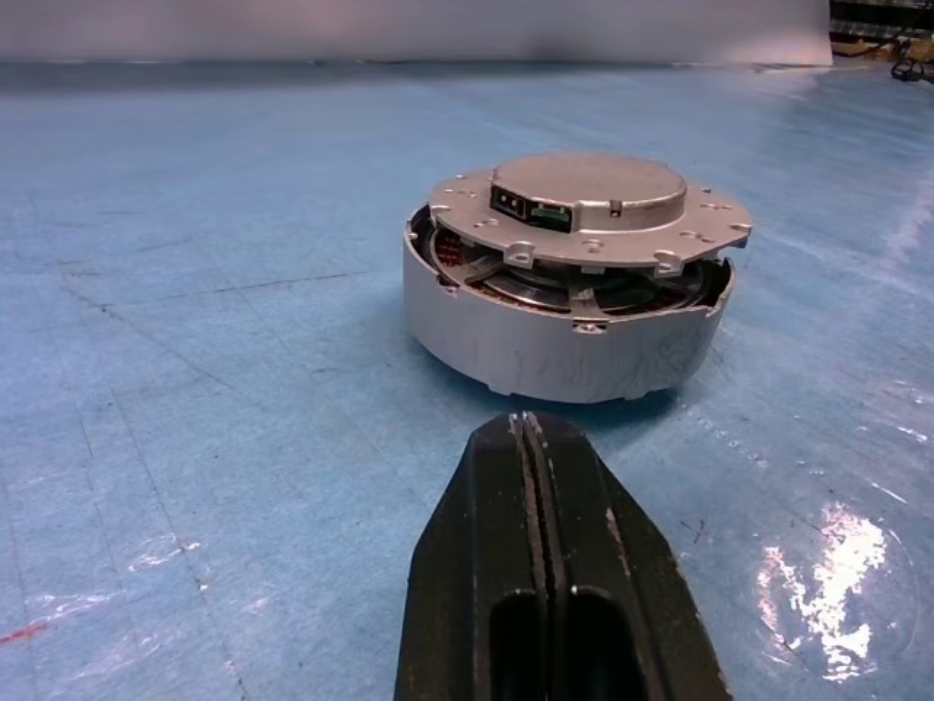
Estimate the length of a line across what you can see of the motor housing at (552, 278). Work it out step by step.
Physical size ≈ 8.3 cm
Endpoints: (403, 278), (733, 278)
Size in pixels = 733 − 403 = 330 px
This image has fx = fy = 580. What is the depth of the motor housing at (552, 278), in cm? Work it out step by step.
Depth = focal length × physical size ÷ size in pixels = 580 × 8.3 ÷ 330 = 14.6 cm
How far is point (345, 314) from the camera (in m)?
0.184
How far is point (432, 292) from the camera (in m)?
0.142
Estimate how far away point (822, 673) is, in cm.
10.2
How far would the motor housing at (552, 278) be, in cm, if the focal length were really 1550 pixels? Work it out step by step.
Depth = focal length × physical size ÷ size in pixels = 1550 × 8.3 ÷ 330 = 39.0 cm
